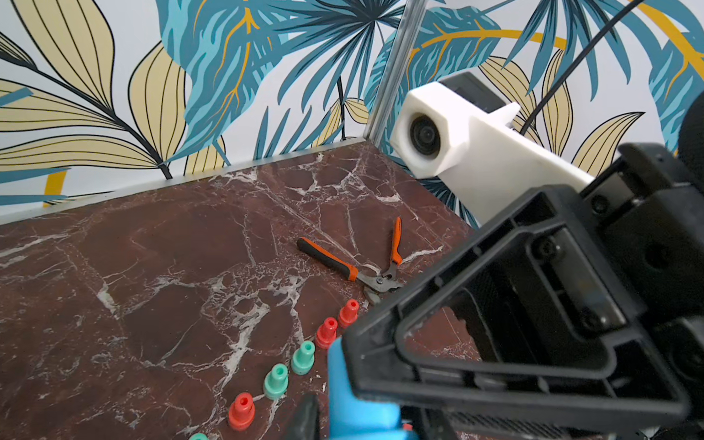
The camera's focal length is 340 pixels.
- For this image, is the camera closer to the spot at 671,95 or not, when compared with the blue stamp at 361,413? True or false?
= False.
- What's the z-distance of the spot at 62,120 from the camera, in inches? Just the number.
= 17.8
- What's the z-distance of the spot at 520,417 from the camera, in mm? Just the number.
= 84
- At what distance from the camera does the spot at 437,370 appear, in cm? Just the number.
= 8.4
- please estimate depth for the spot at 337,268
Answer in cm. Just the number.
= 53.9
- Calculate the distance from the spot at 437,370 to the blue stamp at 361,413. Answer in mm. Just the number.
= 21
